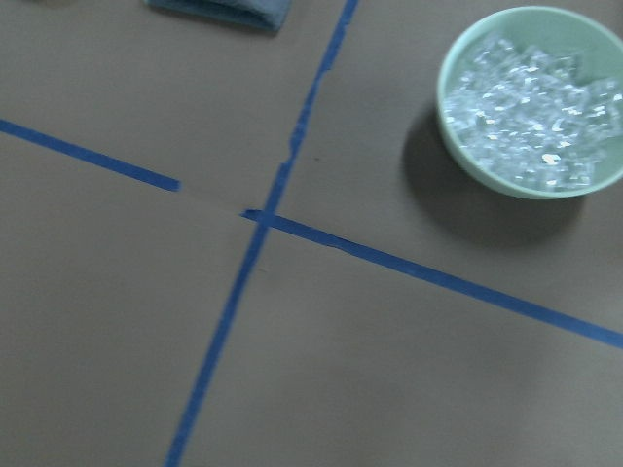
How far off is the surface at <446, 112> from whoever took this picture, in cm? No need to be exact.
Approx. 31 cm

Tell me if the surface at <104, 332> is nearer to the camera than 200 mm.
No

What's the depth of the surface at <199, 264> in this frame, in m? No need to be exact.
Approx. 0.33 m

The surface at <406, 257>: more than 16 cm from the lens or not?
Yes

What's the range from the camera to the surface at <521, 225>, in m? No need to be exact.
Approx. 0.33 m

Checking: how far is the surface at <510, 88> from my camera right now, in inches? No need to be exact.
Approx. 13 in

